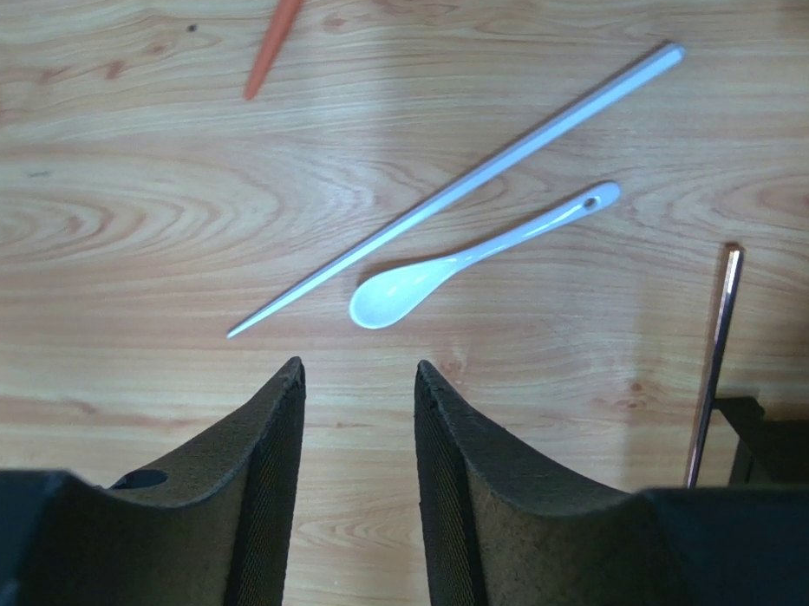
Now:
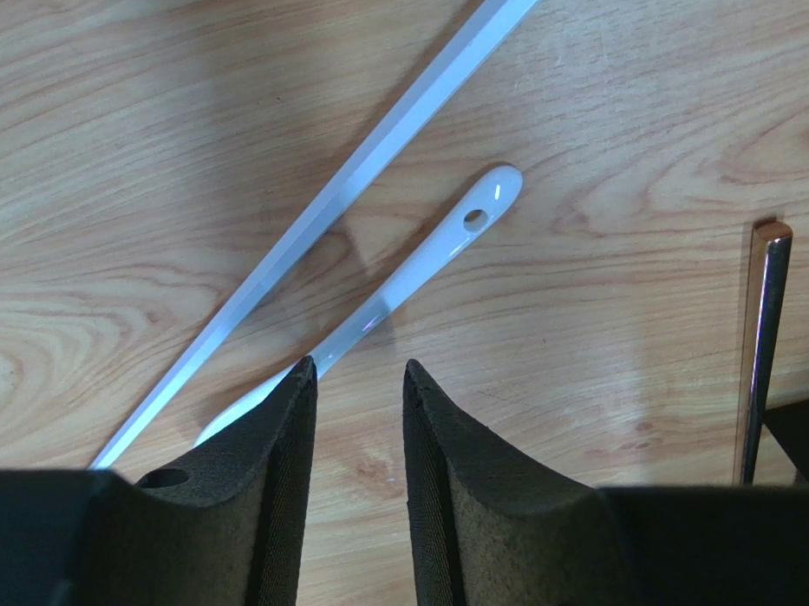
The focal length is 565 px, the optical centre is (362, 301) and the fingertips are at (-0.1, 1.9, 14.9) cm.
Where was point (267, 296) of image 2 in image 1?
[446, 206]
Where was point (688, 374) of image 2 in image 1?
[672, 348]
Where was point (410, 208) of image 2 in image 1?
[545, 175]
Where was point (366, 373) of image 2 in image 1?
[479, 281]
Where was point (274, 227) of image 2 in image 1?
[469, 163]
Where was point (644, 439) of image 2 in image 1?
[634, 399]
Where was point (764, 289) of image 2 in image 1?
[724, 293]
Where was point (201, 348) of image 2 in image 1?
[390, 231]
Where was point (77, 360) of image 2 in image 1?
[317, 215]
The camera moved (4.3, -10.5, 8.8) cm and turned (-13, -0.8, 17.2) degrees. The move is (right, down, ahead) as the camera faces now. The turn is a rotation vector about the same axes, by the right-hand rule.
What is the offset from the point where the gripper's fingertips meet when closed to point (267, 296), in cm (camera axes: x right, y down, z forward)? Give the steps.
Same point in image 1: (446, 206)
Lens distortion: small
Corrected for the turn = (446, 206) rotated by (13, 0.8, -17.2) degrees = (406, 44)
Parallax in y = 44 − 296 = -252 px
Pixels from centre = 44 − 301 = -257 px
Depth = (focal length × move down − pixels from centre × move ahead) ÷ parallax = (565 × (-10.5) − (-257) × 8.8) ÷ (-252) = (-5932.5 − (-2261.6)) ÷ (-252) = -3670.9 ÷ (-252) = 14.6 cm
Right of the camera = (x − centre x) × depth ÷ focal length = (267 − 362) × 14.6 ÷ 565 = -2.5 cm
Down from the camera = (y − centre y) × depth ÷ focal length = (296 − 301) × 14.6 ÷ 565 = -0.1 cm
Offset = (right, down, depth) − fingertips = (-2.5, -0.1, 14.6) − (-0.1, 1.9, 14.9) = (-2.4, -2.0, -0.3) cm
Between the fingers? maybe
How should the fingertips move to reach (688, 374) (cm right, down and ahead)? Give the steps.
Same point in image 1: (672, 348)
Lens distortion: small
Corrected for the turn = (672, 348) rotated by (13, 0.8, -17.2) degrees = (671, 122)
Parallax in y = 122 − 374 = -252 px
Pixels from centre = 122 − 301 = -179 px
Depth = (focal length × move down − pixels from centre × move ahead) ÷ parallax = (565 × (-10.5) − (-179) × 8.8) ÷ (-252) = (-5932.5 − (-1575.2)) ÷ (-252) = -4357.3 ÷ (-252) = 17.3 cm
Right of the camera = (x − centre x) × depth ÷ focal length = (688 − 362) × 17.3 ÷ 565 = 10.0 cm
Down from the camera = (y − centre y) × depth ÷ focal length = (374 − 301) × 17.3 ÷ 565 = 2.2 cm
Offset = (right, down, depth) − fingertips = (10.0, 2.2, 17.3) − (-0.1, 1.9, 14.9) = (10.1, 0.3, 2.4) cm
Between the fingers? no
